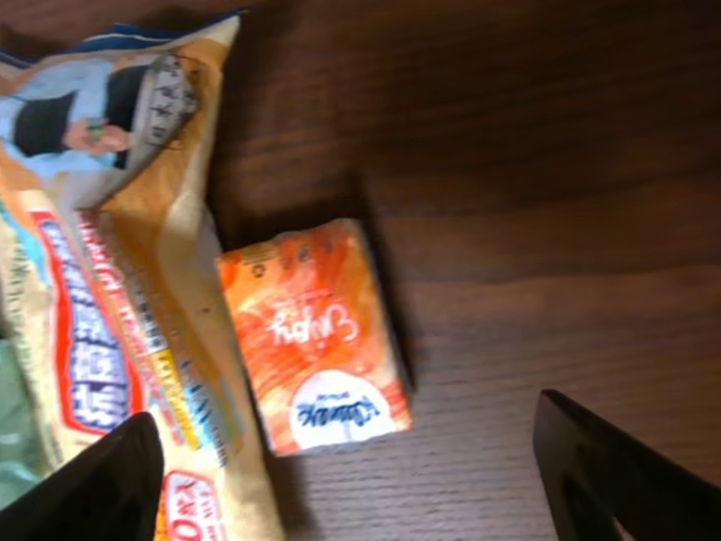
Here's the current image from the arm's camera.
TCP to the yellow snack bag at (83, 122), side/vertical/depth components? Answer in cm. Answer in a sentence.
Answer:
The fingertips need to go 7.2cm left, 5.2cm up and 7.1cm forward.
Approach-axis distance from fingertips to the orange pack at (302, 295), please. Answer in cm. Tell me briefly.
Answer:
7.2cm or so.
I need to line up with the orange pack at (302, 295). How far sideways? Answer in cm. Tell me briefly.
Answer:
Looks like 1.1cm left.
